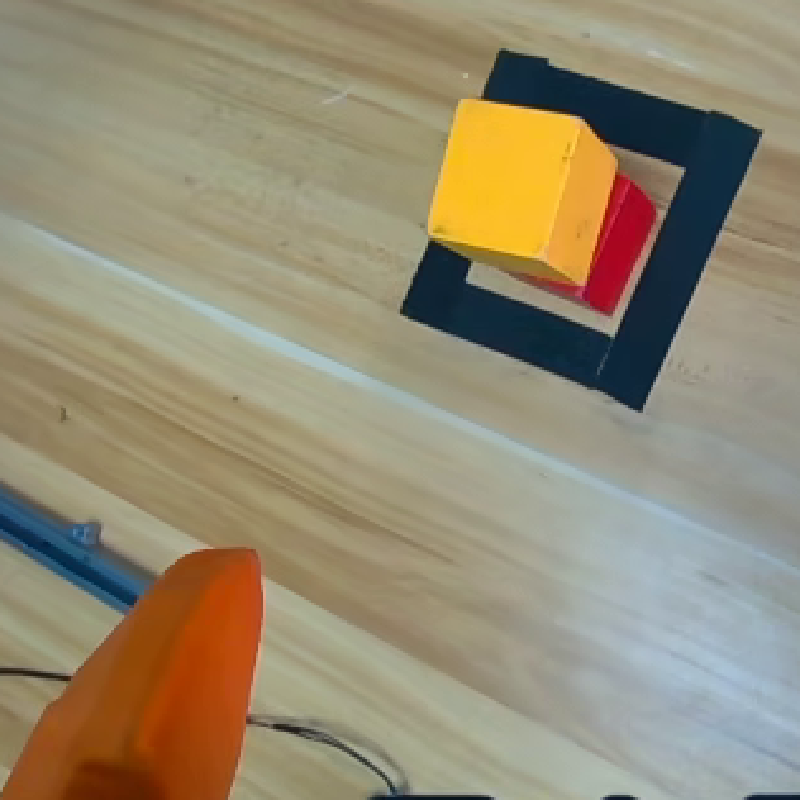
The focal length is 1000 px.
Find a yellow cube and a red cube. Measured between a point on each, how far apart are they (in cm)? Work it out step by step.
Yellow cube: at (522, 193), depth ≈ 27.9 cm
Red cube: at (629, 213), depth ≈ 32.1 cm
Gap in the image plane ≈ 3.6 cm
Depth gap = 32.1 − 27.9 = 4.2 cm
Distance = √(gap in the image plane² + depth gap²) = √(3.6² + 4.2²) = 5.5 cm
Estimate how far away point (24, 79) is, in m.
0.438
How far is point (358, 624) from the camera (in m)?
0.390
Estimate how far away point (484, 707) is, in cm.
37.4
